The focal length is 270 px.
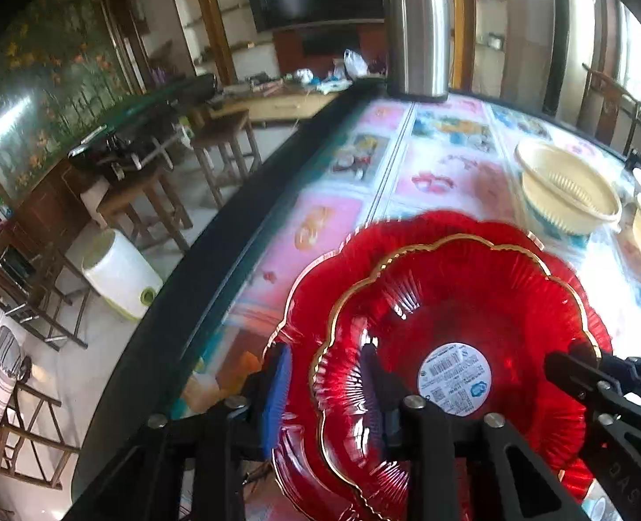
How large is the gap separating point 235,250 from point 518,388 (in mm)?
235

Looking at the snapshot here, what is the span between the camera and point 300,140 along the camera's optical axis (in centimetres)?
34.0

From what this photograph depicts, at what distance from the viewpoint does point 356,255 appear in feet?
0.498

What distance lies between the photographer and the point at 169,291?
207mm

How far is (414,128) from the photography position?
34.3cm

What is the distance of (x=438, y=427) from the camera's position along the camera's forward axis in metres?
0.061

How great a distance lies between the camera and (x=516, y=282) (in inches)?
5.59

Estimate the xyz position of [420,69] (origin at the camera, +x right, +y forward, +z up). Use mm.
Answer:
(180, 385, 355)

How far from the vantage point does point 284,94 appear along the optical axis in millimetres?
1913

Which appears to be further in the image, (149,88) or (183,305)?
(149,88)

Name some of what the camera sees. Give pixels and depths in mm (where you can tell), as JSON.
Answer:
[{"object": "round white sticker", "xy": [455, 380], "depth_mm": 130}, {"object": "white bin", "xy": [121, 277], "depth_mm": 941}, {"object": "larger red plate", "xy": [561, 422]}, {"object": "small gold-rimmed plate", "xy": [460, 316], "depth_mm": 154}]

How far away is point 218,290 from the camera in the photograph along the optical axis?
0.197m

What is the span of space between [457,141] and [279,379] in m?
0.366

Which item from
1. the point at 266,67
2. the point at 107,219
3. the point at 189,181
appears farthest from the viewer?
the point at 266,67

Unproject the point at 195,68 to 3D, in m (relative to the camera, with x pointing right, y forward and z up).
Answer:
(-1.301, 2.107, 2.036)

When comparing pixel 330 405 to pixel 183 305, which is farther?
pixel 183 305

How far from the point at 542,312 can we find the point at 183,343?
0.246 meters

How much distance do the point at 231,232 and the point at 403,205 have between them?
15.9cm
